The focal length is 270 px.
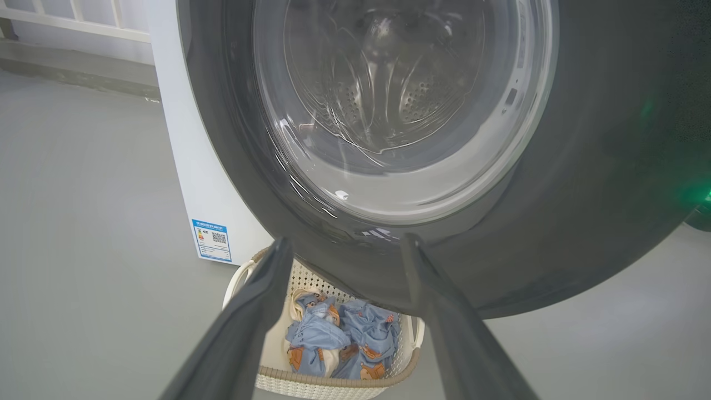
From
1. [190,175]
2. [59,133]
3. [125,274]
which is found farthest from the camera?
[59,133]

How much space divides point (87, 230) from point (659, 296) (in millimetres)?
1541

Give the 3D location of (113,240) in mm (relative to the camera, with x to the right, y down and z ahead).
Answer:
(-534, 107, 591)

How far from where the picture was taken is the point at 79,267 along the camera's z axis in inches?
20.72

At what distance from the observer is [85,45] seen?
112.7 centimetres

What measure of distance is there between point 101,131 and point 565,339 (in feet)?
4.86

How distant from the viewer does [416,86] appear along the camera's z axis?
38.5cm

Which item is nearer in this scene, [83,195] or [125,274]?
[125,274]

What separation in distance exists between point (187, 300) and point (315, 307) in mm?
259

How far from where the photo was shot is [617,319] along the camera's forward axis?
0.68 metres

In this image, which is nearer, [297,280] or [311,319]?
[311,319]

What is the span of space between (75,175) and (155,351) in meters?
0.60

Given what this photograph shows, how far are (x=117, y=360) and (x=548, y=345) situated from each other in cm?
82.9

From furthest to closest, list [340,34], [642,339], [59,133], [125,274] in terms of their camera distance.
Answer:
[59,133]
[642,339]
[125,274]
[340,34]

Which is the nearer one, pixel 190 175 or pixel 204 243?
pixel 190 175

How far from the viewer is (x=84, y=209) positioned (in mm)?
641

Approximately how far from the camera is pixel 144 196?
71.6 centimetres

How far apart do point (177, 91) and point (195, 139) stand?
0.230ft

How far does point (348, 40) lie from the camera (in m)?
0.36

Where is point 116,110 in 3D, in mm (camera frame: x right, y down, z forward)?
(-924, -317, 1036)

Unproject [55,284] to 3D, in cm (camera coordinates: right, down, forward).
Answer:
(-56.5, 17.5, 49.0)

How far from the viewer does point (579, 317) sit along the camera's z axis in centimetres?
66.8

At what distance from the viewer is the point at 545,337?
60.8 cm
